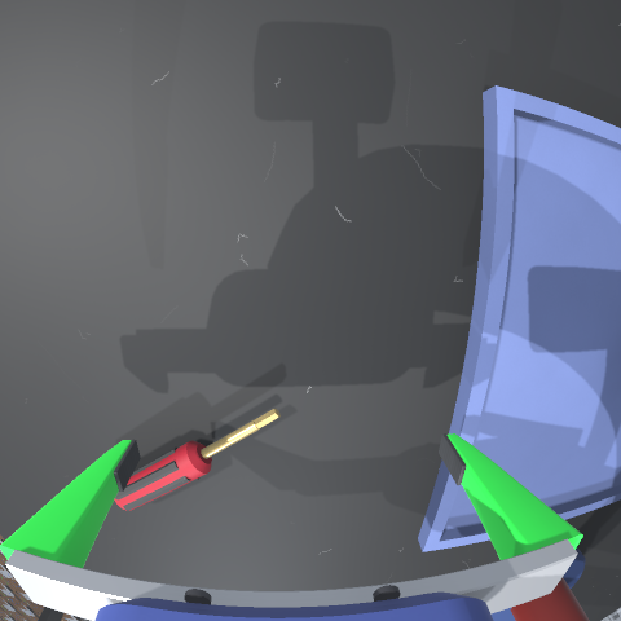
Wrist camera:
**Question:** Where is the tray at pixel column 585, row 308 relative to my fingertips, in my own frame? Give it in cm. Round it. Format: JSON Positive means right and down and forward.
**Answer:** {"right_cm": 14, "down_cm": -4, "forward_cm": 3}

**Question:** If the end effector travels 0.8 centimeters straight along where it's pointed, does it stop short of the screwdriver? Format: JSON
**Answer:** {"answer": true}

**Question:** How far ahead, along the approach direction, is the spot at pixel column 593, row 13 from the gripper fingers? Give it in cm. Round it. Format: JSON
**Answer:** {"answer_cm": 4}

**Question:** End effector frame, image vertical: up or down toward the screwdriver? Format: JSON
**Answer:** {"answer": "down"}

